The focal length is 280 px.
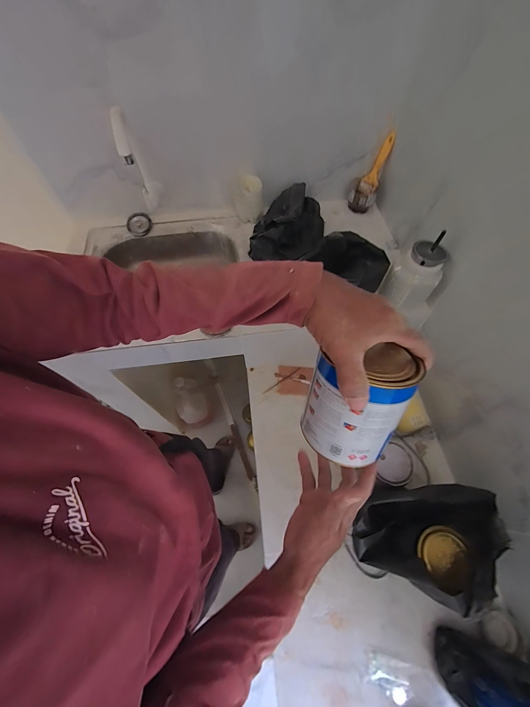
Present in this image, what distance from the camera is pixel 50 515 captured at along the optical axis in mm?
198

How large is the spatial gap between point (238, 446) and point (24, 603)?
129.1cm

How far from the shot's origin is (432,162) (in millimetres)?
795

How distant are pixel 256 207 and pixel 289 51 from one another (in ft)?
1.11

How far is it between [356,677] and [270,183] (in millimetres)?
1248

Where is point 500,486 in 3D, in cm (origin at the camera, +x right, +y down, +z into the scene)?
(48.6, 27.4, 56.7)

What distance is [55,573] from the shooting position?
0.18m

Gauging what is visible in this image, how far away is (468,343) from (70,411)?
0.75 metres

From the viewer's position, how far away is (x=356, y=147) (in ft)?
2.70

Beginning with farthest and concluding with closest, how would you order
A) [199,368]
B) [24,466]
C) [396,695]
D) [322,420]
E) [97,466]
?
[199,368] → [396,695] → [322,420] → [97,466] → [24,466]

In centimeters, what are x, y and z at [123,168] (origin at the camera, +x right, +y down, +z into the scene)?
(-40.8, -53.3, 79.1)

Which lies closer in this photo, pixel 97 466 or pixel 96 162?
pixel 97 466

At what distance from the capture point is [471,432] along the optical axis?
63.1 cm

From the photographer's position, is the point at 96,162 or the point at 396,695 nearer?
the point at 396,695

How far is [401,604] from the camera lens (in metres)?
0.59

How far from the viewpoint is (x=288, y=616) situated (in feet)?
1.05

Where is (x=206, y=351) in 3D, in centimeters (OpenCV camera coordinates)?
(-16.2, -0.5, 75.8)

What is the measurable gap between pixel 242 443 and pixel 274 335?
33.64 inches

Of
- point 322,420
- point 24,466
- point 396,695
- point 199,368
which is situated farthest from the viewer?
point 199,368

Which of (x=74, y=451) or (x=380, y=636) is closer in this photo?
(x=74, y=451)

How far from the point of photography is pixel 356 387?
24.5cm

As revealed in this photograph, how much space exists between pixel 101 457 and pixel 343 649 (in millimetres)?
655

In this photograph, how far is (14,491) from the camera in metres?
0.18
